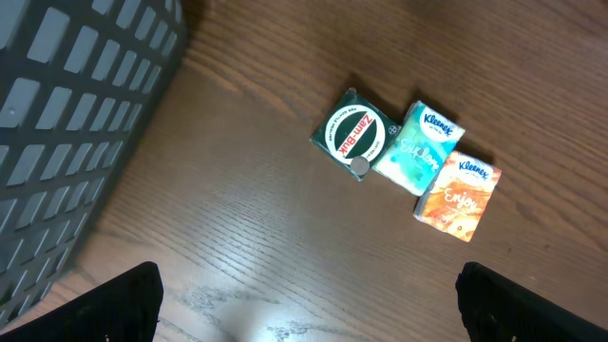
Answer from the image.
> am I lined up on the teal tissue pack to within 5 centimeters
no
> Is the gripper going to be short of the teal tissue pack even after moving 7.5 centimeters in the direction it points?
yes
